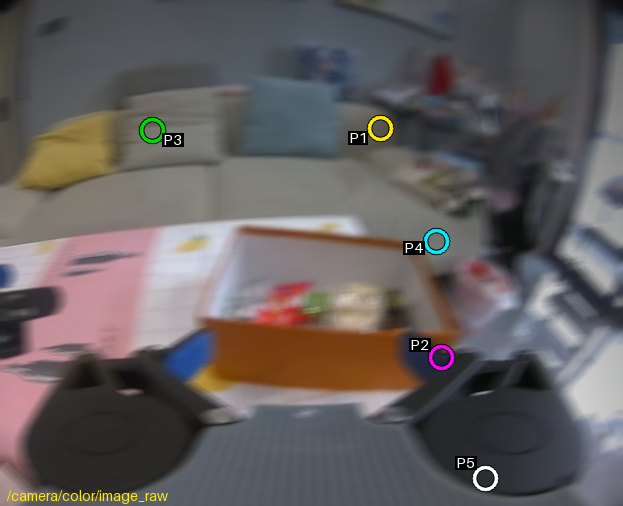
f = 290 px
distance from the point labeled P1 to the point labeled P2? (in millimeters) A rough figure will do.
1568 millimetres
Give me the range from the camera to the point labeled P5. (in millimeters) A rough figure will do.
33 millimetres
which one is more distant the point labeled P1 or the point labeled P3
The point labeled P1
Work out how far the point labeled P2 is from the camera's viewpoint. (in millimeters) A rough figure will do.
91 millimetres
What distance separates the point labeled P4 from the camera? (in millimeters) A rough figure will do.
952 millimetres
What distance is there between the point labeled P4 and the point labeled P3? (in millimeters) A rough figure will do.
1177 millimetres
